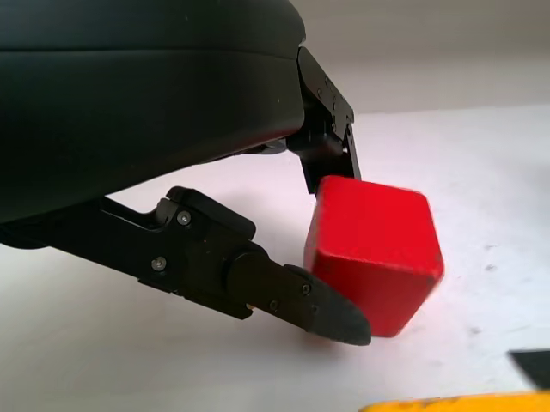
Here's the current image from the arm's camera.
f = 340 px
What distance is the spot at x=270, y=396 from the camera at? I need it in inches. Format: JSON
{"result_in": 5.2}

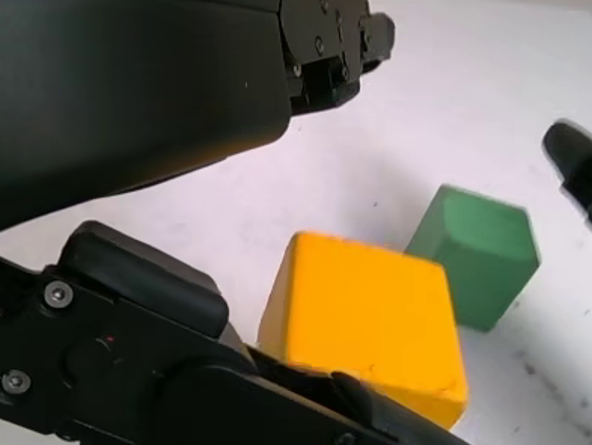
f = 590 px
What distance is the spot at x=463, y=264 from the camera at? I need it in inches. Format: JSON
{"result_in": 11.2}

